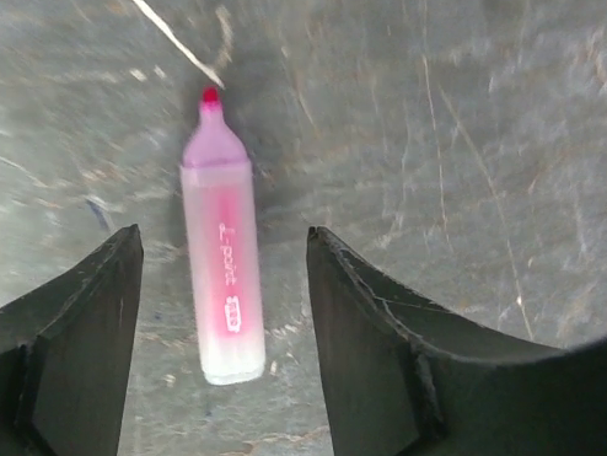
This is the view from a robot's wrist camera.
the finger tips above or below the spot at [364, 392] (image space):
above
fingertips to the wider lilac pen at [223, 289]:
36 millimeters
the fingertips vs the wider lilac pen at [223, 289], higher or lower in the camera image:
higher
